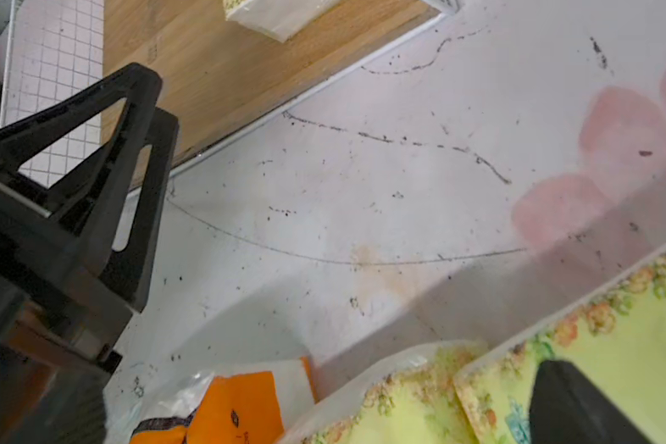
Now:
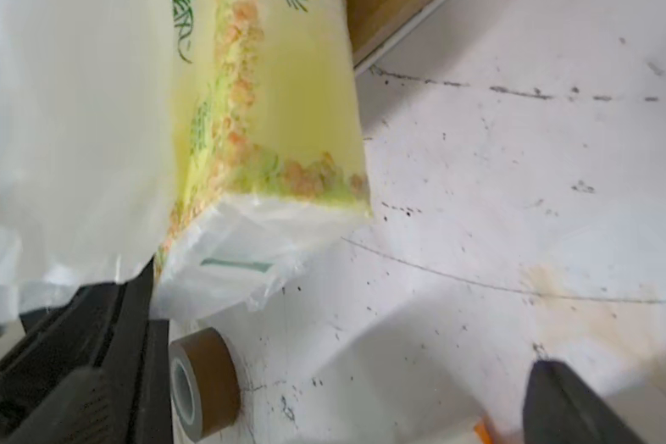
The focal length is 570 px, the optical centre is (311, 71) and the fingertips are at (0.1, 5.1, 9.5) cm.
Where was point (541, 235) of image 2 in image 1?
[369, 225]
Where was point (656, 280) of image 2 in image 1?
[425, 249]
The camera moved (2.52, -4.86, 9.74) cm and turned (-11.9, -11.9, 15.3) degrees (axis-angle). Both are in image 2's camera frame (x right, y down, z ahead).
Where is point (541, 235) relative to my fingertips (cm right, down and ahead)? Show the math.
In image 1: (369, 225)
Lens distortion: small
Without the rotation = (369, 225) rotated by (11.9, 11.9, -15.3) degrees = (513, 72)
Parallax in y = 72 − 235 = -163 px
Pixels from centre = 72 − 71 = 1 px
Depth = (focal length × move down − pixels from centre × move ahead) / parallax = (570 × (-4.86) − 1 × 9.74) / (-163) = (-2770.2 − 9.74) / (-163) = -2779.94 / (-163) = 17.1 cm
Right of the camera ≈ 6.9 cm
Down from the camera ≈ 4.6 cm
From the fingertips = (right, down, depth) − fingertips = (6.9, 4.6, 17.1) − (0.1, 5.1, 9.5) = (6.8, -0.5, 7.6) cm
If I closed now, would that point be between the fingertips? no
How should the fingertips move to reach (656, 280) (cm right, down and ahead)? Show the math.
In image 1: (425, 249)
Lens distortion: small
Without the rotation = (425, 249) rotated by (11.9, 11.9, -15.3) degrees = (577, 81)
Parallax in y = 81 − 280 = -199 px
Pixels from centre = 81 − 71 = 10 px
Depth = (focal length × move down − pixels from centre × move ahead) / parallax = (570 × (-4.86) − 10 × 9.74) / (-199) = (-2770.2 − 97.4) / (-199) = -2867.6 / (-199) = 14.4 cm
Right of the camera ≈ 8.7 cm
Down from the camera ≈ 5.0 cm
From the fingertips = (right, down, depth) − fingertips = (8.7, 5.0, 14.4) − (0.1, 5.1, 9.5) = (8.6, -0.1, 4.9) cm
If I closed now, would that point be between the fingertips? no
